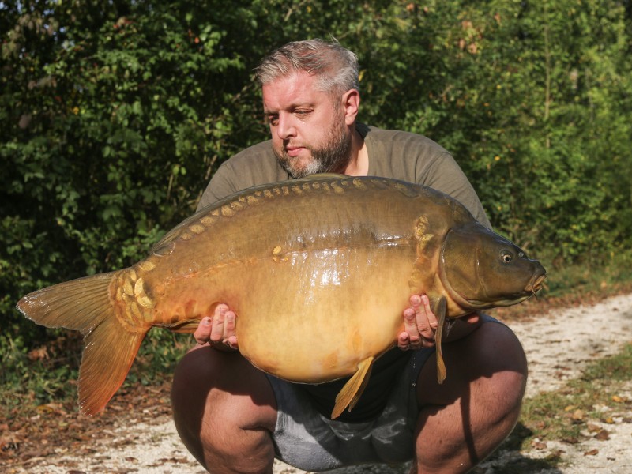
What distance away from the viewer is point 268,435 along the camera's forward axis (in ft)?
8.95

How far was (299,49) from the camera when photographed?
2.92m

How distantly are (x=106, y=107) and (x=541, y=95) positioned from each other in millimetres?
8677

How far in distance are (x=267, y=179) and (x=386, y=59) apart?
5406 millimetres

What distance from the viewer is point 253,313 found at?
220 centimetres

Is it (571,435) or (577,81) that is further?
(577,81)

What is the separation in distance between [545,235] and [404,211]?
9260 millimetres

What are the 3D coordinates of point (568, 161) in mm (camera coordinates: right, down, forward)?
(3413, -1020, 11231)

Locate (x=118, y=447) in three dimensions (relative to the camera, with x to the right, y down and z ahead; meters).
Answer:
(-1.00, 1.07, 4.20)

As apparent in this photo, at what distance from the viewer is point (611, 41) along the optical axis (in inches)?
688

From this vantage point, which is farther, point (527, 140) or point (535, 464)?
point (527, 140)

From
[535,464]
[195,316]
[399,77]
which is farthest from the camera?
[399,77]

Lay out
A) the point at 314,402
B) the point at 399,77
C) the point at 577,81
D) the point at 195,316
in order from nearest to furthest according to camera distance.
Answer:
1. the point at 195,316
2. the point at 314,402
3. the point at 399,77
4. the point at 577,81

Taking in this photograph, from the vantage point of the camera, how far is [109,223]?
234 inches

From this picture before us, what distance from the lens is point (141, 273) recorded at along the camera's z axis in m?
2.21

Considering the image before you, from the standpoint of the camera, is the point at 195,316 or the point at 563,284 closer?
the point at 195,316

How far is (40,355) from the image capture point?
5.45 m

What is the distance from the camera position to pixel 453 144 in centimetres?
894

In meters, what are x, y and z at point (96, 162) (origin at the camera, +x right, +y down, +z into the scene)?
(-1.57, -0.53, 5.94)

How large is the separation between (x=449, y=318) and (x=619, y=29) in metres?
16.1

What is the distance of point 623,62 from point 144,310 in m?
15.9

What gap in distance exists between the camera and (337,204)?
2248 millimetres

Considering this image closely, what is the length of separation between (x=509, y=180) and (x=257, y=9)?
4895 mm
